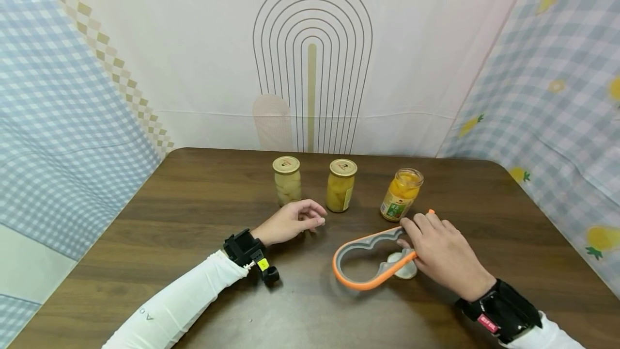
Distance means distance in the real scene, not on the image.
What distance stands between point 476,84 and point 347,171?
37.7 cm

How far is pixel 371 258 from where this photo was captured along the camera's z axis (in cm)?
45.6

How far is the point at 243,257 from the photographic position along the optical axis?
1.254ft

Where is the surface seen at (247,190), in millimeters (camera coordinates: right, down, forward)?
(-157, 44, 601)

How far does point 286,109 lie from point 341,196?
0.28 m

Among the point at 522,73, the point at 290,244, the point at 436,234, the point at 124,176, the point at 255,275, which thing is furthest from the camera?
the point at 124,176

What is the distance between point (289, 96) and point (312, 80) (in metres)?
0.07

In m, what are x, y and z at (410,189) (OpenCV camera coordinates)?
(0.202, 0.033, 0.456)

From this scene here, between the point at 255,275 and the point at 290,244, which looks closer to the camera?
the point at 255,275

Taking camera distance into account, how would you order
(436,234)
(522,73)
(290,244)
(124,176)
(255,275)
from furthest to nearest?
(124,176), (522,73), (290,244), (255,275), (436,234)

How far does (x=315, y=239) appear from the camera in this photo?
0.49 m

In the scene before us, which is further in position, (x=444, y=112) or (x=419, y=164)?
(x=419, y=164)

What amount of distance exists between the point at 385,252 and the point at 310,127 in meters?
0.39

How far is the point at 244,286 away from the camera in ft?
1.38

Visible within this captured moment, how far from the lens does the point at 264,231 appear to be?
40.5cm

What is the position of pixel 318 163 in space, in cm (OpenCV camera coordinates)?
(3.0, -3.8, 69.4)

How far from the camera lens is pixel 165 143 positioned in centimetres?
69.0

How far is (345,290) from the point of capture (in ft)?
1.37

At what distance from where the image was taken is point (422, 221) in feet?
1.26

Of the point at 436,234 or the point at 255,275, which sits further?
the point at 255,275

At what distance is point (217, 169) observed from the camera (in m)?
0.66

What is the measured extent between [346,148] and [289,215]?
34.8 cm

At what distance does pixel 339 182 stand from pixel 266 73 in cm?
31.4
